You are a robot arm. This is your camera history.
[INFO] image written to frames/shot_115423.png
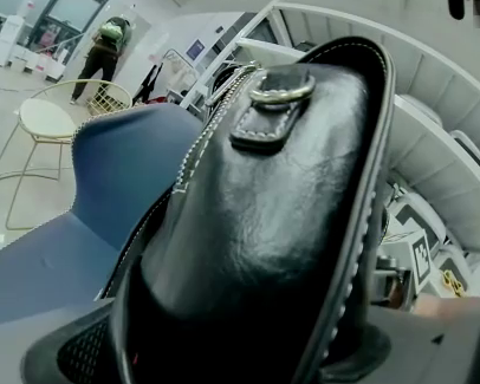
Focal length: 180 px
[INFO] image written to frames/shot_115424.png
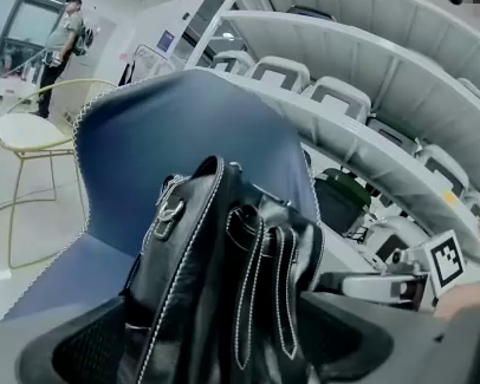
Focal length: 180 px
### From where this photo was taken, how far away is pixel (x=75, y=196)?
I'd estimate 0.864 metres.

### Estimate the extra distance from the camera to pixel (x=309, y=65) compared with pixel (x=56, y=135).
By about 0.608 metres.

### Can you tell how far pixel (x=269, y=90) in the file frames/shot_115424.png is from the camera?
Looks like 0.748 metres.

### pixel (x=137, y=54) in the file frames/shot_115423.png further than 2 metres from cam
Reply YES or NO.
YES

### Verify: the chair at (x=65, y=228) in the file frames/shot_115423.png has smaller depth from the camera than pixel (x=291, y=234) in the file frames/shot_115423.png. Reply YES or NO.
NO

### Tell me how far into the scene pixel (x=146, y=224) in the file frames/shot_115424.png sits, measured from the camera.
0.300 metres, roughly.

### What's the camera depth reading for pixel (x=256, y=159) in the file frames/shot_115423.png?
About 0.090 metres from the camera.

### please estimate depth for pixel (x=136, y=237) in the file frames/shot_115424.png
Approximately 0.303 metres.

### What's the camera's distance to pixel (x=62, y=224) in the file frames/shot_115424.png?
Pixel (x=62, y=224) in the file frames/shot_115424.png sits about 0.675 metres away.

